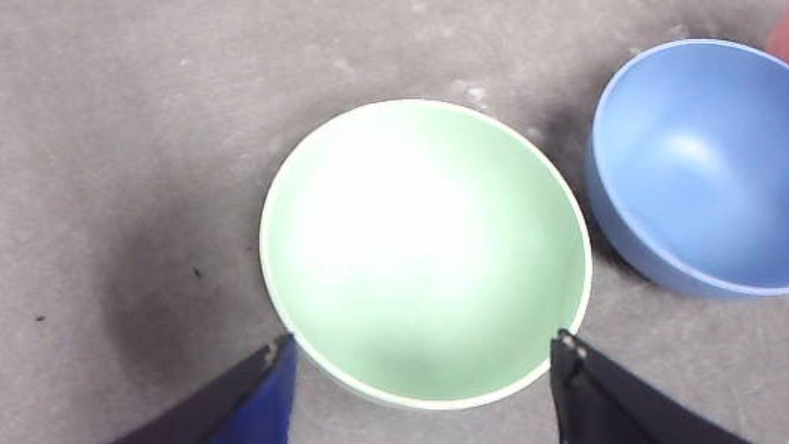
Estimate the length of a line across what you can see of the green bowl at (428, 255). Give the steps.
Real size ≈ 14.8 cm
Edges: (260, 254), (590, 254)
Apparent size = 590 − 260 = 330 px
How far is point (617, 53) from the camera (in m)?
0.487
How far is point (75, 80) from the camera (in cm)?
40.1
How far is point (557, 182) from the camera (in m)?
0.330
